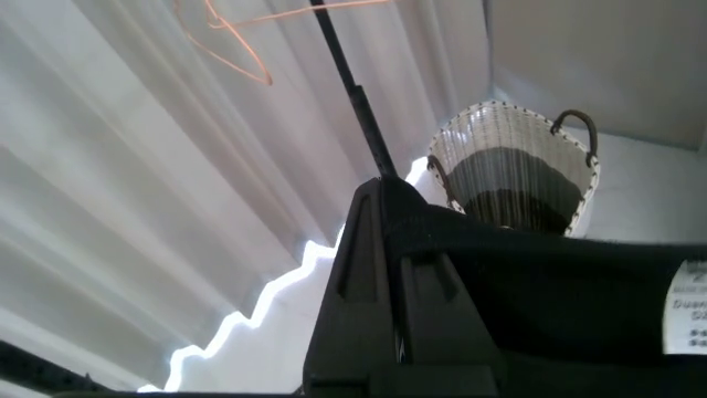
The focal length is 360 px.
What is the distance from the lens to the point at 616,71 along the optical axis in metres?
1.246

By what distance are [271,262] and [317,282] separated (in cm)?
20.7

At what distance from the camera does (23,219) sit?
3.040 ft

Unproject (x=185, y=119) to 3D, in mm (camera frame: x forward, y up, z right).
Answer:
(1045, 232, -479)

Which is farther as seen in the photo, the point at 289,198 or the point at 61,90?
the point at 289,198

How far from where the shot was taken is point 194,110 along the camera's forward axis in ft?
3.453

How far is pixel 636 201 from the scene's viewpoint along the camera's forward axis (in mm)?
1150

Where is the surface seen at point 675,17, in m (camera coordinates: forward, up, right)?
(1.054, 0.536, 0.957)

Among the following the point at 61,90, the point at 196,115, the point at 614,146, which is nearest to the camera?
the point at 61,90

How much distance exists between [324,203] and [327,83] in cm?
46.2

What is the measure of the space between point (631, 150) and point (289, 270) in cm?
135.0

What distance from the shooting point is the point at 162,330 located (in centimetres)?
128.4

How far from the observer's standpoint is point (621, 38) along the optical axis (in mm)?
1181

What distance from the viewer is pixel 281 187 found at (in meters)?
1.313

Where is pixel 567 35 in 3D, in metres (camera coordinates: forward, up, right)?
(1.304, 0.597, 0.793)

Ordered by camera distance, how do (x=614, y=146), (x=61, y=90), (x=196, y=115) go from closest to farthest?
(x=61, y=90), (x=196, y=115), (x=614, y=146)

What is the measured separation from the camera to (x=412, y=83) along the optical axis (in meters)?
1.421

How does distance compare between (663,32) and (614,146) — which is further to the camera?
(614,146)

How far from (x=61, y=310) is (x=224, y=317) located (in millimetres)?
511

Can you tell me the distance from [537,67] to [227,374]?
5.421 feet

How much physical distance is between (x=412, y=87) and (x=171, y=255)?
1075 millimetres

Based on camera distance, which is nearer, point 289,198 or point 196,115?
point 196,115

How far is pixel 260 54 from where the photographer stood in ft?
3.564
